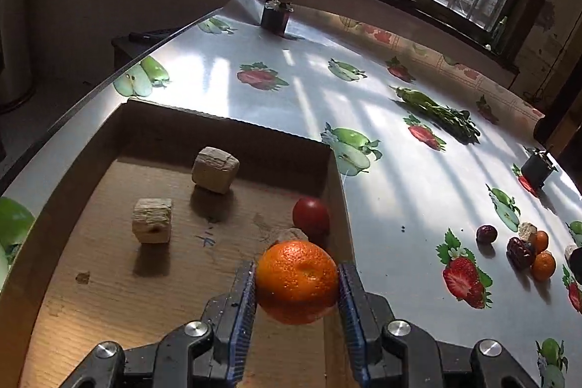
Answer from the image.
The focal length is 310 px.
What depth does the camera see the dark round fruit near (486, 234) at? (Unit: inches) Maybe 11.7 in.
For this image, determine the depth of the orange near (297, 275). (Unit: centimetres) It's roughly 10.3 cm from the lens.
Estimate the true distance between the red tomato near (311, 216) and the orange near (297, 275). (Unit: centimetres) Around 12.8 cm, point to point.
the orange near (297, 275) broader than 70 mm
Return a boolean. false
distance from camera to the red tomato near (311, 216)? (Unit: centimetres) About 23.0 cm.
